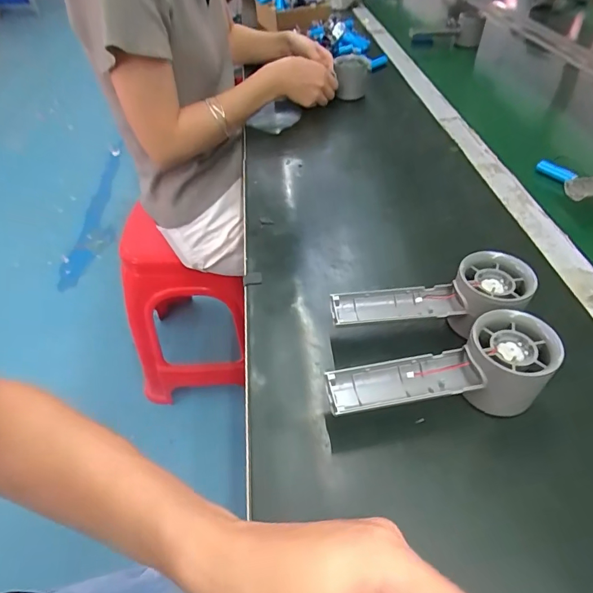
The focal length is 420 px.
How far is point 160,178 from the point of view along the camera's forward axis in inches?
26.61

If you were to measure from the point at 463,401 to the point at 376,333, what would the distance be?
0.320ft

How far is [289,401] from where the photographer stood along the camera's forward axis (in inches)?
12.86

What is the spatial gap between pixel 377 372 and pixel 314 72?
507mm

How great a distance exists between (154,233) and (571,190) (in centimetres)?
66.8

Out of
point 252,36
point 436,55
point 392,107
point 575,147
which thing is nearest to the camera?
point 392,107

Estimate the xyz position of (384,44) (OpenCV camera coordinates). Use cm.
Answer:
(18.0, -51.6, 86.5)

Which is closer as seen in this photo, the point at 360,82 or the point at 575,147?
the point at 360,82

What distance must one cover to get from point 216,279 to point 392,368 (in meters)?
0.602

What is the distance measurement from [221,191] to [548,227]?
496mm

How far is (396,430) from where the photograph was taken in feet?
1.038

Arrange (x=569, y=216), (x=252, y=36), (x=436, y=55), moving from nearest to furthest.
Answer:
(x=569, y=216) < (x=252, y=36) < (x=436, y=55)

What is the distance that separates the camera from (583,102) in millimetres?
1341

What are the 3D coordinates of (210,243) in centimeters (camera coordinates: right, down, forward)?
(-15.5, -9.5, 76.1)

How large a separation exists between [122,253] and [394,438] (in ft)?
2.401

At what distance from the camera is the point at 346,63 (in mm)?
711

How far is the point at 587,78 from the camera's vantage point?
1284 mm

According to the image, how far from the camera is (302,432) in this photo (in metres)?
0.309

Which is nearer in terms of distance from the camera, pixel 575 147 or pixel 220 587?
pixel 220 587

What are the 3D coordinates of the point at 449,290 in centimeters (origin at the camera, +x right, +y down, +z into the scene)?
(13.0, -0.5, 36.0)

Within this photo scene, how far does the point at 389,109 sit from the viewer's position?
0.696 meters

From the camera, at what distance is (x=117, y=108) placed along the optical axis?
22.74 inches

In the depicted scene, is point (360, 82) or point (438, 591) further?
point (360, 82)
